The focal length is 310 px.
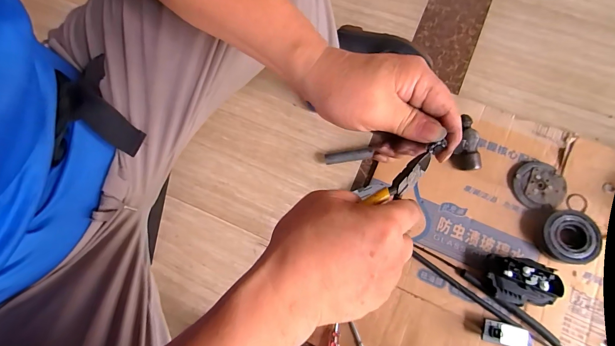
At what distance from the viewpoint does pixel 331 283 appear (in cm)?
19.7

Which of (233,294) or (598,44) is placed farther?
(598,44)

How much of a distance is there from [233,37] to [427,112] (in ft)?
0.583

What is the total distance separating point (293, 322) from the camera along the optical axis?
0.622 ft

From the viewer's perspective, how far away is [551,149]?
703 millimetres

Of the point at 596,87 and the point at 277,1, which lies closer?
the point at 277,1

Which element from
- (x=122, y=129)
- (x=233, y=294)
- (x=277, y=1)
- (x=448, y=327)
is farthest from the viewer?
(x=448, y=327)

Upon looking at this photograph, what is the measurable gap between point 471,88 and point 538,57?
0.585 feet

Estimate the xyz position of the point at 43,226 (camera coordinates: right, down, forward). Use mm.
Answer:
(-251, 50, 295)

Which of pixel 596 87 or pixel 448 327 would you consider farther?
pixel 596 87

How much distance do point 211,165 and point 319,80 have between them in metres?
0.575

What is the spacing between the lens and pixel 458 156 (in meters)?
0.685

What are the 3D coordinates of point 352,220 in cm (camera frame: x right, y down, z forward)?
(2.9, 3.0, 20.3)

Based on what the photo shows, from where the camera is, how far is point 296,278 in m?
0.192

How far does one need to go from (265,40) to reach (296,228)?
6.11 inches

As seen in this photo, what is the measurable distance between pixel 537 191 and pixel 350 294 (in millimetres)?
659

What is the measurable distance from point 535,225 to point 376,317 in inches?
15.04

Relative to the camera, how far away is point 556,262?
2.107 feet

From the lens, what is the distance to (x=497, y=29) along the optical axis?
2.729 feet

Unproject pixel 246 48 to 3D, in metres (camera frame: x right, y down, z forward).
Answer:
(-0.055, -0.112, 0.281)

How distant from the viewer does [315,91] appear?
9.81 inches

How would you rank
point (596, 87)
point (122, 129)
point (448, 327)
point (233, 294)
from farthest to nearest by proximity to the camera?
point (596, 87) > point (448, 327) > point (122, 129) > point (233, 294)

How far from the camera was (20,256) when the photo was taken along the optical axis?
291 mm
